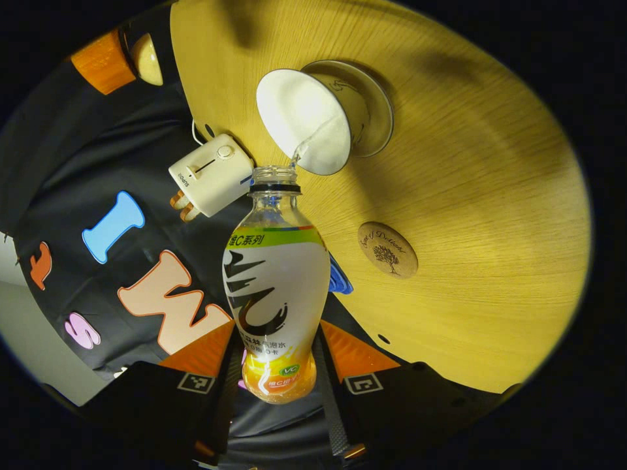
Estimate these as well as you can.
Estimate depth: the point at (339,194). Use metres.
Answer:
0.269 m
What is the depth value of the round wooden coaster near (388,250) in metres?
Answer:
0.267 m
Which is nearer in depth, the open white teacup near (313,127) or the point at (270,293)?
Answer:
the point at (270,293)
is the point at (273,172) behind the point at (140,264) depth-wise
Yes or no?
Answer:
no
